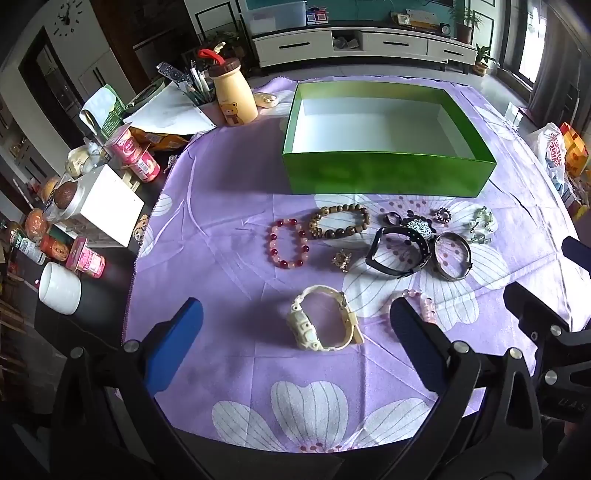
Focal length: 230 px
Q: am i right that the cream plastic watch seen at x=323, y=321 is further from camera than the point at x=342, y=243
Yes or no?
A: No
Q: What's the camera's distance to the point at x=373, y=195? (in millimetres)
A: The z-distance from the camera to the point at x=373, y=195 is 285mm.
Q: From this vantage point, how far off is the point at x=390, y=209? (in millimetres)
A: From the lens, the point at x=390, y=209 is about 271mm away.
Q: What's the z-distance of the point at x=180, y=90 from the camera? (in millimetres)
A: Seen from the camera, the point at x=180, y=90 lies at a depth of 386mm.
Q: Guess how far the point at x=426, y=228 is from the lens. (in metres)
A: Looking through the camera, the point at x=426, y=228 is about 0.251m away.
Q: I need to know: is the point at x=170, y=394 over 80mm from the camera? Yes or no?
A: Yes
